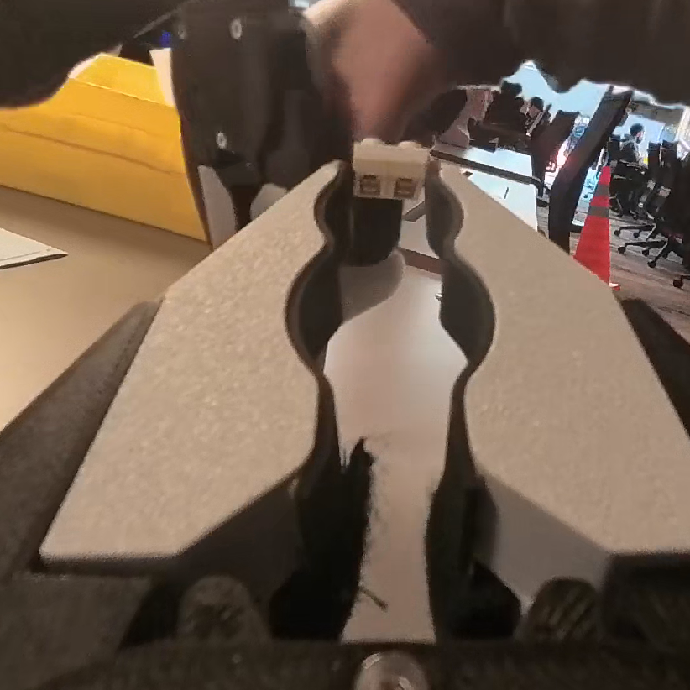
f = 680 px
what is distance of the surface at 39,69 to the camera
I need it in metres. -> Its depth is about 0.175 metres.
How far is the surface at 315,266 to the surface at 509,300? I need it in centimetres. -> Around 2.9 centimetres, point to point.
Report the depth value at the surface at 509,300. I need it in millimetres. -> Roughly 94 millimetres from the viewpoint.
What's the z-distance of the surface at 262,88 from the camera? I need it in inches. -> The camera is 8.0 inches from the surface at 262,88.
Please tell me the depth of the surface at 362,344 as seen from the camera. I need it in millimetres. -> The camera is 431 millimetres from the surface at 362,344.
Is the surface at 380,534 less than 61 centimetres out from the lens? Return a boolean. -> True
